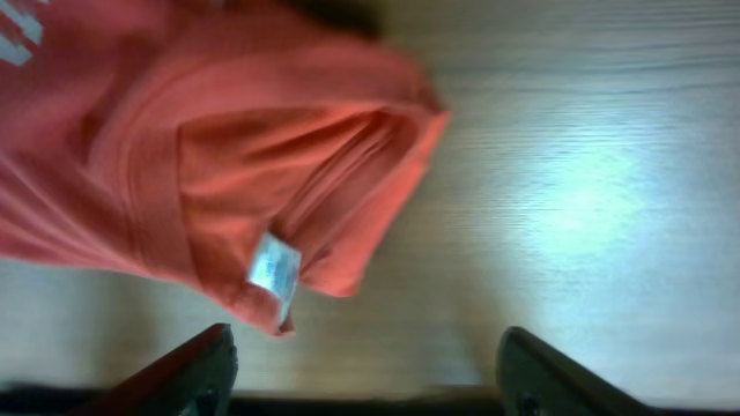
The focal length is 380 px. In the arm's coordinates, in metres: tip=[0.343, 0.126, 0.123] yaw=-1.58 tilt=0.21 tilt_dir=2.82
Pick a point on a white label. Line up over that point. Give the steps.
White label: pixel (275, 265)
Spot straight below the gripper: (381, 163)
Offset right in the picture ≈ -0.051 m
Offset up in the picture ≈ -0.049 m
Picture right, in the arm's axes = (cos(yaw), sin(yaw)) = (cos(-1.58), sin(-1.58)) = (-0.009, -1.000)
Picture up, in the arm's axes = (-sin(yaw), cos(yaw)) = (1.000, -0.009)
Move = offset right × picture right + offset up × picture up = -0.051 × (-0.009, -1.000) + (-0.049) × (1.000, -0.009) = (-0.049, 0.051) m
Target = tip + move = (0.343, 0.126) + (-0.049, 0.051) = (0.294, 0.177) m
Length of the move = √((-0.049)² + 0.051²) = 0.071 m
Lined up before moving (within 0.02 m)? 0.071 ≥ 0.02, so no
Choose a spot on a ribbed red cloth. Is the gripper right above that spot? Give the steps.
Ribbed red cloth: pixel (212, 125)
Spot straight below the gripper: (381, 163)
Offset right in the picture ≈ -0.078 m
Offset up in the picture ≈ 0.013 m
Picture right, in the arm's axes = (cos(yaw), sin(yaw)) = (cos(-1.58), sin(-1.58)) = (-0.009, -1.000)
Picture up, in the arm's axes = (-sin(yaw), cos(yaw)) = (1.000, -0.009)
Move = offset right × picture right + offset up × picture up = -0.078 × (-0.009, -1.000) + 0.013 × (1.000, -0.009) = (0.014, 0.078) m
Target = tip + move = (0.343, 0.126) + (0.014, 0.078) = (0.357, 0.204) m
Length of the move = √(0.014² + 0.078²) = 0.079 m
Lined up (within 0.02 m)? 0.079 ≥ 0.02, so no
